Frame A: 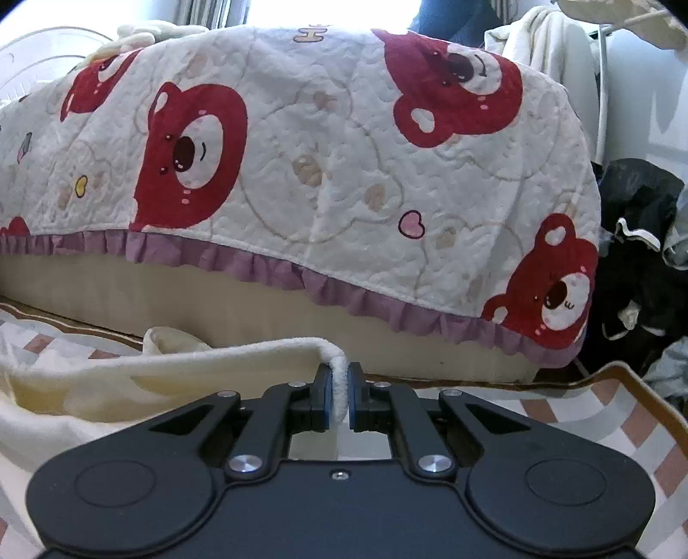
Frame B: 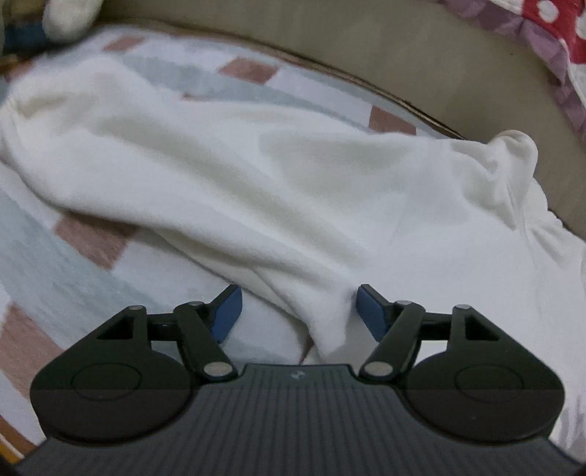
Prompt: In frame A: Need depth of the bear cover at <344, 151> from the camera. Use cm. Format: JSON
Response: {"estimate_cm": 38.0}

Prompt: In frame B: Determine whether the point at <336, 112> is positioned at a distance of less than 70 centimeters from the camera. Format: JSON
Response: {"estimate": true}

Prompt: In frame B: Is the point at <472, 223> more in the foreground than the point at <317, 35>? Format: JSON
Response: {"estimate": true}

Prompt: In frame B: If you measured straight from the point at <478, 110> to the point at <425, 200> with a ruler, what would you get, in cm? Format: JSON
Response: {"estimate_cm": 21.8}

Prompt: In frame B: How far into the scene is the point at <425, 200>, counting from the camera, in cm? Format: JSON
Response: {"estimate_cm": 22.2}

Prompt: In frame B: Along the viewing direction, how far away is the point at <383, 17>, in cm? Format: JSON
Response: {"estimate_cm": 26.1}

